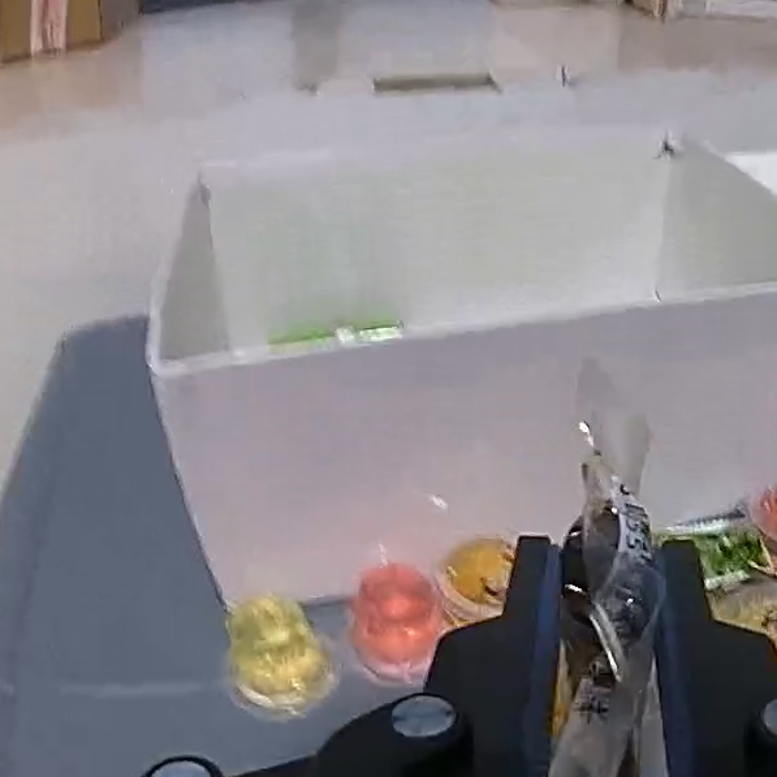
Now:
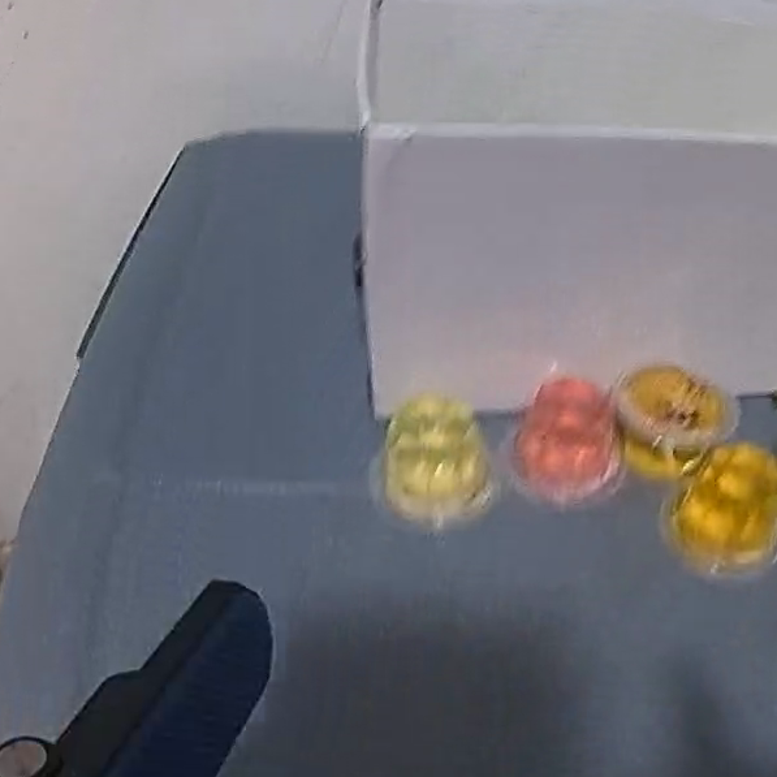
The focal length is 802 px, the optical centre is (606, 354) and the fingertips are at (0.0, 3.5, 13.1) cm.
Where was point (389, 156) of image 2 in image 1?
[178, 395]
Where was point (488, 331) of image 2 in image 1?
[314, 526]
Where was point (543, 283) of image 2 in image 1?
[346, 481]
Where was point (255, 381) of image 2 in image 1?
[122, 586]
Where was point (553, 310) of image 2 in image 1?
[372, 498]
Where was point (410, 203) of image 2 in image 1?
[212, 432]
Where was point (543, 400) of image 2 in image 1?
[367, 591]
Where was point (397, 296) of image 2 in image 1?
[220, 512]
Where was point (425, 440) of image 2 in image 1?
[265, 637]
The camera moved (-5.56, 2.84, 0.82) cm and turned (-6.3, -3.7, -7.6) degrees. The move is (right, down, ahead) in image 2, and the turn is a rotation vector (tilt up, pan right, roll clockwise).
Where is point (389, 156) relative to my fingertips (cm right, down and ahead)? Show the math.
In image 1: (178, 395)
Lens distortion: too large to triangulate
Estimated depth ≈ 23.0 cm
Right of the camera ≈ -6.5 cm
Down from the camera ≈ -6.0 cm
From the fingertips = (right, down, depth) − fingertips = (-6.5, -6.0, 23.0) − (0.0, 3.5, 13.1) = (-6.5, -9.5, 9.9) cm
Between the fingers? no
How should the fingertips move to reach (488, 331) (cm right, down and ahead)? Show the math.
In image 1: (314, 526)
Lens distortion: too large to triangulate
Estimated depth ≈ 28.3 cm
Right of the camera = (x − centre x) × depth ÷ focal length = (488 − 606) × 28.3 ÷ 802 = -4.2 cm
Down from the camera = (y − centre y) × depth ÷ focal length = (331 − 354) × 28.3 ÷ 802 = -0.8 cm
From the fingertips = (right, down, depth) − fingertips = (-4.2, -0.8, 28.3) − (0.0, 3.5, 13.1) = (-4.2, -4.3, 15.2) cm
Between the fingers? no
